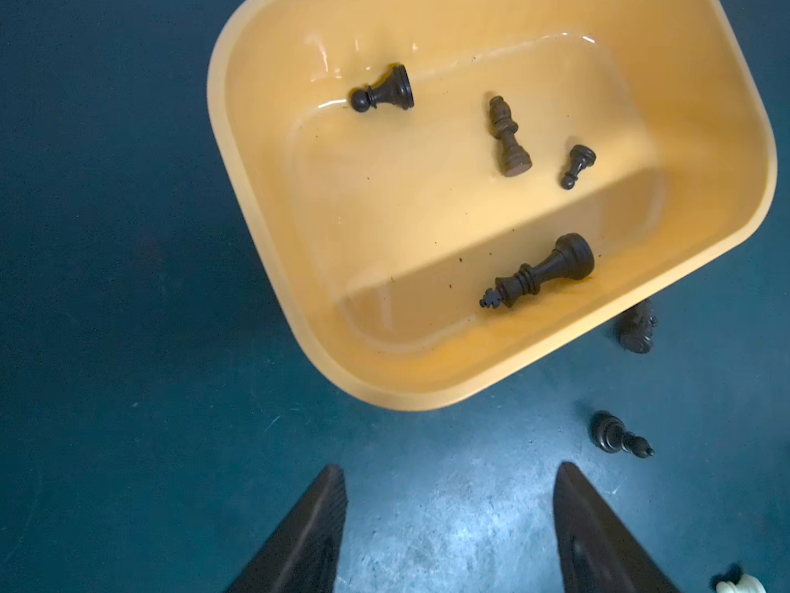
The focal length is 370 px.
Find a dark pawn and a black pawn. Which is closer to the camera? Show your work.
Dark pawn: at (391, 92), depth ≈ 19.7 cm
Black pawn: at (583, 157), depth ≈ 21.9 cm
Depths: 19.7 < 21.9
Answer: dark pawn
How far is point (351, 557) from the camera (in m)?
0.18
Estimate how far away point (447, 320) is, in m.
0.20
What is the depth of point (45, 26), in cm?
17.7
